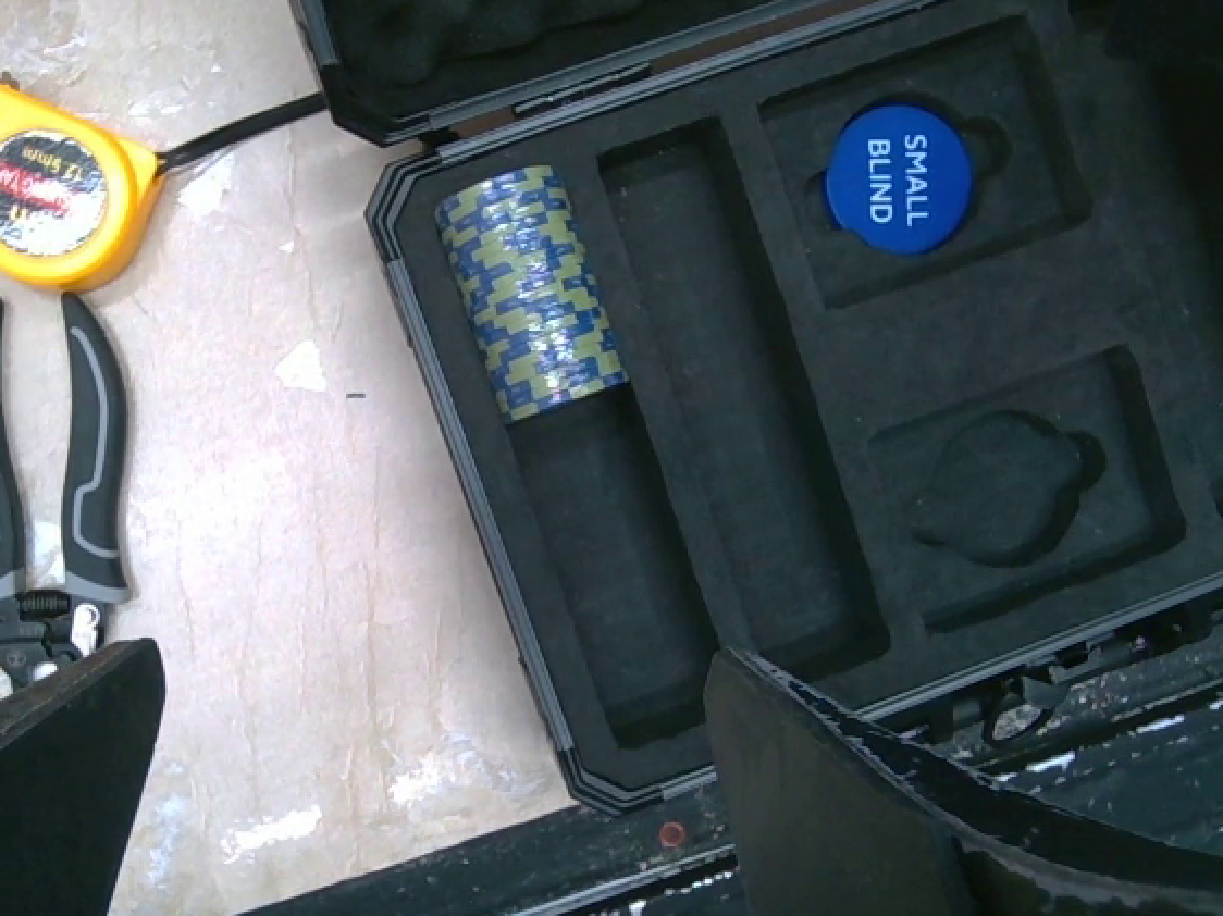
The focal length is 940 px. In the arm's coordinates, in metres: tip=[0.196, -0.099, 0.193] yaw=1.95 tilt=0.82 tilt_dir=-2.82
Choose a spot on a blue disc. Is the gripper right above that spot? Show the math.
Blue disc: pixel (899, 170)
Going straight down, the gripper lands at: (425, 565)
Error right in the picture ≈ 0.153 m
Error up in the picture ≈ 0.132 m
Picture right, in the arm's axes = (cos(yaw), sin(yaw)) = (cos(1.95), sin(1.95)) = (-0.370, 0.929)
Picture up, in the arm's axes = (-sin(yaw), cos(yaw)) = (-0.929, -0.370)
Move = error right · picture right + error up · picture up = 0.153 · (-0.370, 0.929) + 0.132 · (-0.929, -0.370) = (-0.179, 0.093) m
Target = tip + move = (0.196, -0.099) + (-0.179, 0.093) = (0.017, -0.006) m
Length of the move = √((-0.179)² + 0.093²) = 0.202 m
Lined up (within 0.02 m)? 0.202 ≥ 0.02, so no
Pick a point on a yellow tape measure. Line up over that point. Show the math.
Yellow tape measure: pixel (55, 181)
Going straight down, the gripper lands at: (425, 565)
Error right in the picture ≈ -0.119 m
Error up in the picture ≈ 0.125 m
Picture right, in the arm's axes = (cos(yaw), sin(yaw)) = (cos(1.95), sin(1.95)) = (-0.370, 0.929)
Picture up, in the arm's axes = (-sin(yaw), cos(yaw)) = (-0.929, -0.370)
Move = error right · picture right + error up · picture up = -0.119 · (-0.370, 0.929) + 0.125 · (-0.929, -0.370) = (-0.072, -0.157) m
Target = tip + move = (0.196, -0.099) + (-0.072, -0.157) = (0.124, -0.256) m
Length of the move = √((-0.072)² + (-0.157)²) = 0.173 m
Lined up before the move (within 0.02 m)? 0.173 ≥ 0.02, so no
